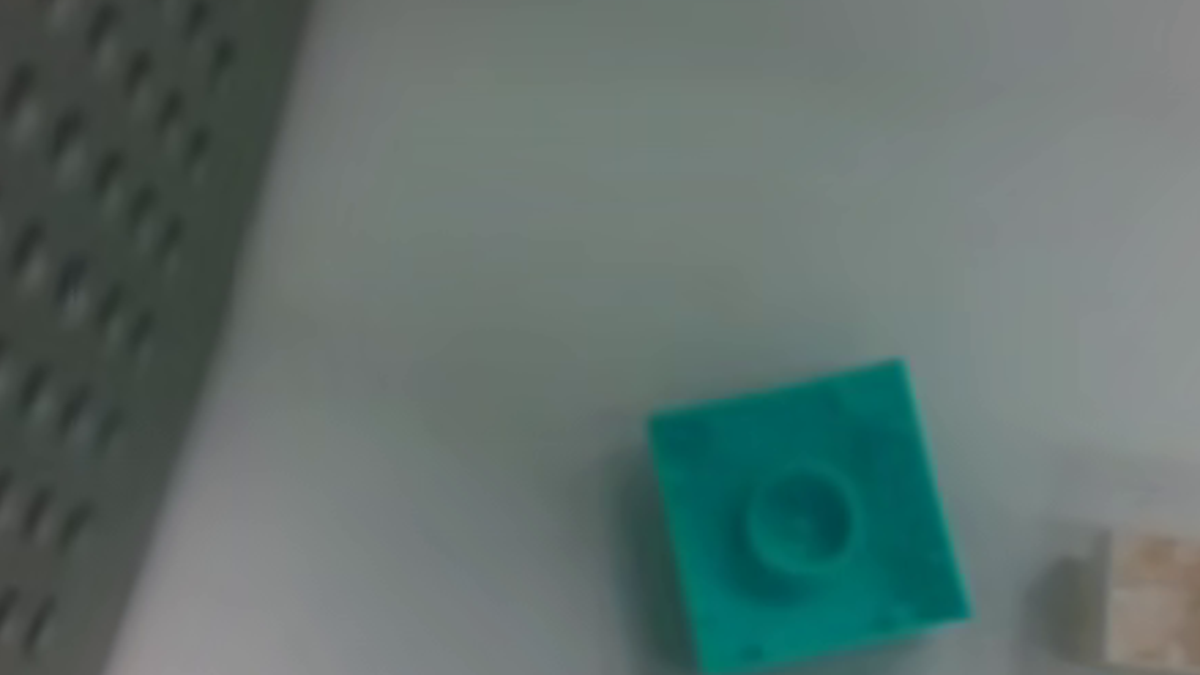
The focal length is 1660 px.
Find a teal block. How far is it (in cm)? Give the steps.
Position in the image: (802, 498)
Edge pixels: (780, 389), (836, 651)
Apparent size = √((836 − 780)² + (651 − 389)²) = 268 px
Real size ≈ 3.1 cm
Distance from the camera = focal length × real size ÷ apparent size = 1660 × 3.1 ÷ 268 = 19.2 cm
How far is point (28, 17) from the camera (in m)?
0.133
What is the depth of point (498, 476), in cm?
20.4
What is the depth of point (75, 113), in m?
0.145
